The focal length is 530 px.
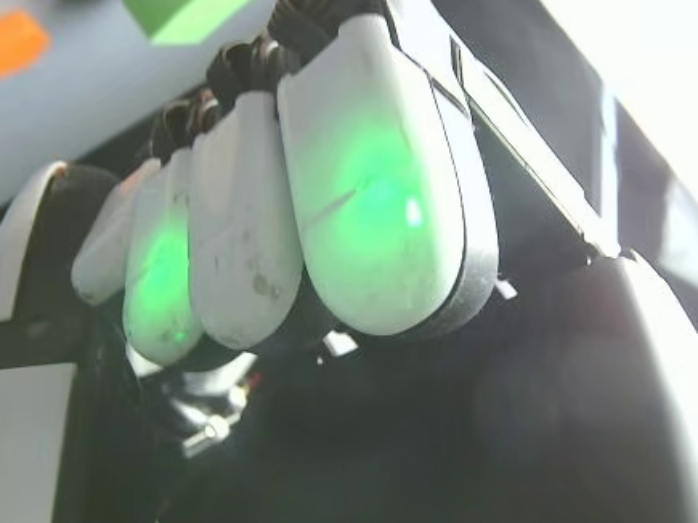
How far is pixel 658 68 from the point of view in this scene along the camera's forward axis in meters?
0.58

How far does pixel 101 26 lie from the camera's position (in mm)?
453

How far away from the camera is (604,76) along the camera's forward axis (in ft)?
2.04

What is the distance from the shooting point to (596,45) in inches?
23.73

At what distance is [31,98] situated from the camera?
49.3 centimetres

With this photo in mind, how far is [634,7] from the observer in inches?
21.67

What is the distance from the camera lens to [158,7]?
1.161ft

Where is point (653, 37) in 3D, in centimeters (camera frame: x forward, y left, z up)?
(55.9, -33.0, 24.3)

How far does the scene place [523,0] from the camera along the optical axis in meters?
0.62

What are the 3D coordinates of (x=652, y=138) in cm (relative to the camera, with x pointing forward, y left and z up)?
(63.5, -37.1, 15.0)

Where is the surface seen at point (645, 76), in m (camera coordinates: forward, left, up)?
(0.591, -0.339, 0.212)

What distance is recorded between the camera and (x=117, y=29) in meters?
0.48
